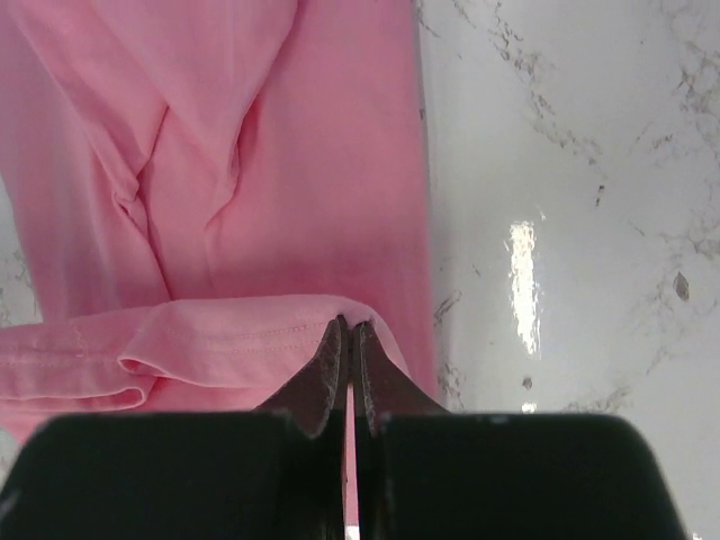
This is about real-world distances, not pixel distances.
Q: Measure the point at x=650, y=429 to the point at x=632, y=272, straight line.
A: Around 8.0 centimeters.
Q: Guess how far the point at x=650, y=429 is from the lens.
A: 21.2 centimeters, roughly.
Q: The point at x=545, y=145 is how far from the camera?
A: 19.0 centimeters or so.
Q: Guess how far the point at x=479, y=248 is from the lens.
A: I'd estimate 20.8 centimeters.
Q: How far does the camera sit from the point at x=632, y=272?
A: Looks like 19.6 centimeters.
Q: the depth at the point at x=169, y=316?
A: I'd estimate 18.2 centimeters.
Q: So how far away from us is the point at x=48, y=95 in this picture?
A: That's 23.1 centimeters.
